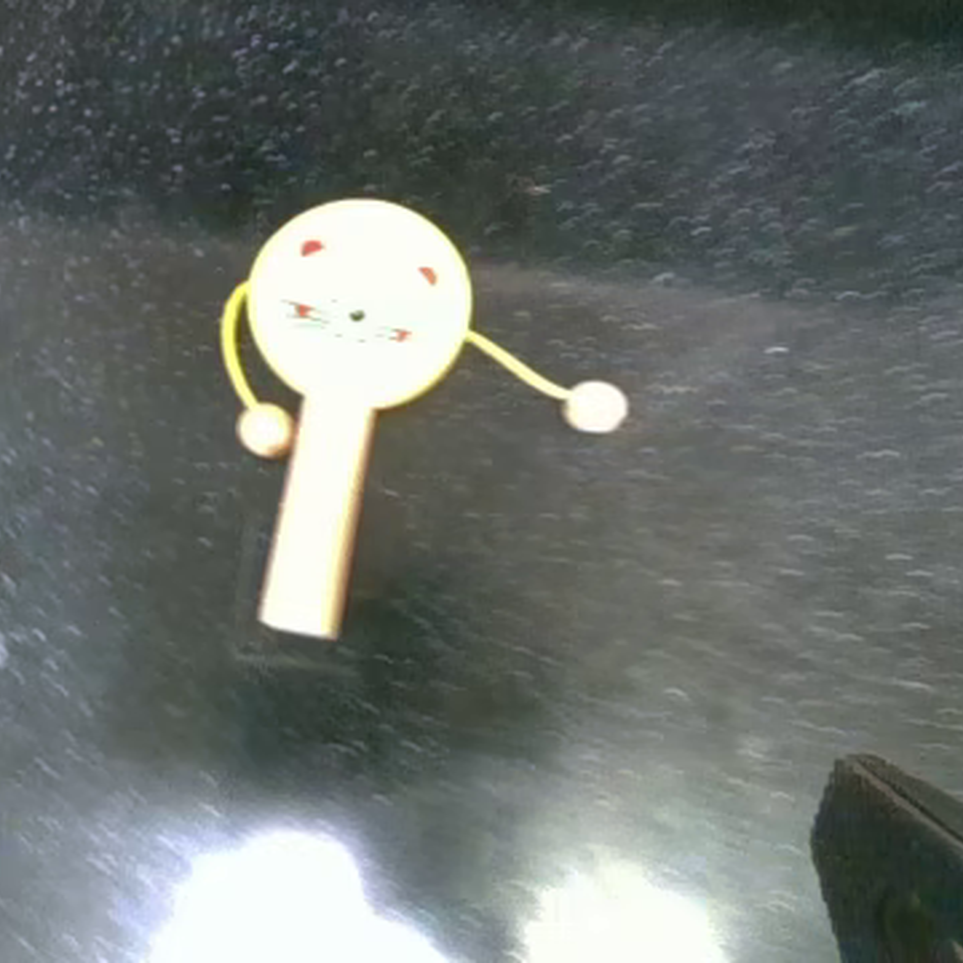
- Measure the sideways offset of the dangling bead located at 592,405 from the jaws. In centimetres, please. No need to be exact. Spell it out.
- Four centimetres right
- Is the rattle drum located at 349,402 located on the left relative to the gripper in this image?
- Yes
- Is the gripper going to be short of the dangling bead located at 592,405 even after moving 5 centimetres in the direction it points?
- Yes
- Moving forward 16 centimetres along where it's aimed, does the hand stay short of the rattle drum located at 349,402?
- No
